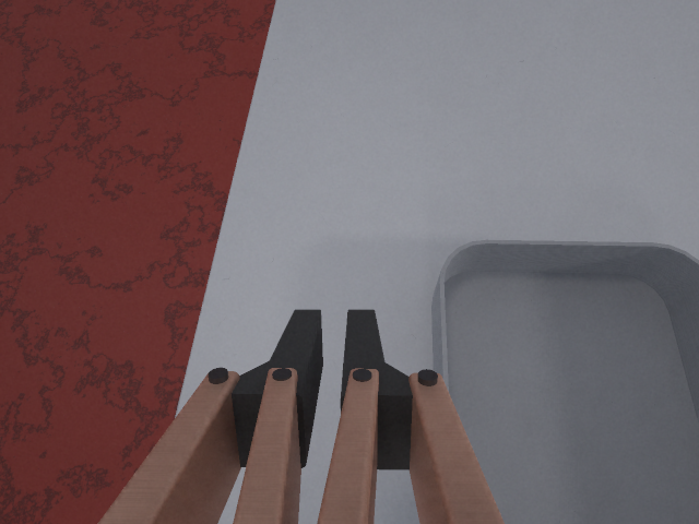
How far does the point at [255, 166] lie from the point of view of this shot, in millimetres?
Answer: about 496 millimetres
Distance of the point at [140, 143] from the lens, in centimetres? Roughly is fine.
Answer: about 168 centimetres
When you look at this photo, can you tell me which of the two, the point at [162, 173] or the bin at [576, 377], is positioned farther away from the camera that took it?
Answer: the point at [162, 173]
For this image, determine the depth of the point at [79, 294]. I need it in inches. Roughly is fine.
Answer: about 56 inches
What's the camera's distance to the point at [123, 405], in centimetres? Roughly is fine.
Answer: about 126 centimetres
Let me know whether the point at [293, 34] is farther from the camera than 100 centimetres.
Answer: no
